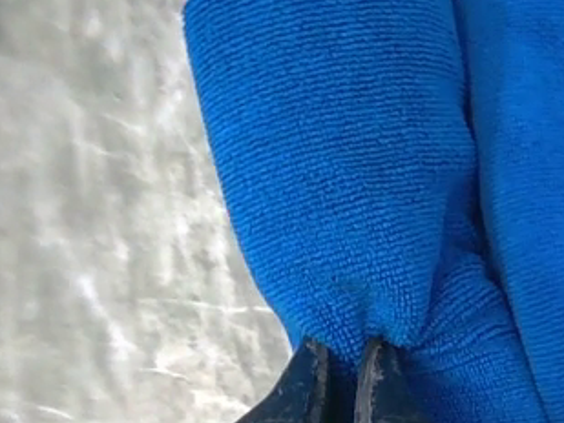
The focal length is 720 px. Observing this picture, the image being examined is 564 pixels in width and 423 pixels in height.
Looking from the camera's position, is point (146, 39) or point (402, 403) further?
point (146, 39)

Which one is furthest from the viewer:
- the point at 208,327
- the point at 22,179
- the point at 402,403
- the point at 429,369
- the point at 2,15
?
the point at 2,15

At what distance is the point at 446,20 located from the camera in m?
0.148

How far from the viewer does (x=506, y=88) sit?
0.157 meters

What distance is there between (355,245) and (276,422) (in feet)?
0.140

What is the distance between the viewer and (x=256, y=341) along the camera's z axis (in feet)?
0.698

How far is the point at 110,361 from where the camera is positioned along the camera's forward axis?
261mm

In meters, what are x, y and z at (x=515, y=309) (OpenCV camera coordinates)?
(0.049, 0.020, 0.145)

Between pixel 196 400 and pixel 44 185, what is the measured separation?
12.1 cm

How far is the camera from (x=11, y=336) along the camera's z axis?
0.308 m

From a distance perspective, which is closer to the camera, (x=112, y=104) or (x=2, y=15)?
(x=112, y=104)

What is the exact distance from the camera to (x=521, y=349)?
0.144 m

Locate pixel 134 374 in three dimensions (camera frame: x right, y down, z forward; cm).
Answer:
(-5.0, 5.6, 25.1)

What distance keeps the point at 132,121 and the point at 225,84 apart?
132 millimetres

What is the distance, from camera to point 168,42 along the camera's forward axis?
0.834ft

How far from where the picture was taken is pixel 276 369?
8.13 inches

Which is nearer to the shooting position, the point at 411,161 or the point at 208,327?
the point at 411,161

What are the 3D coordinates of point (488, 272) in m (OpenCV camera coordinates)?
(0.044, 0.013, 0.149)

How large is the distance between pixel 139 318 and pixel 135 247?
2.5 centimetres

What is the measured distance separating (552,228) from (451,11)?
0.169ft

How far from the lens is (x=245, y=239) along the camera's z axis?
0.142 m

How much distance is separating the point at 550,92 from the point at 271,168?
0.064 meters

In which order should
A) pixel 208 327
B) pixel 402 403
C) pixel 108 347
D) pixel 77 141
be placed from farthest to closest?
pixel 77 141 → pixel 108 347 → pixel 208 327 → pixel 402 403
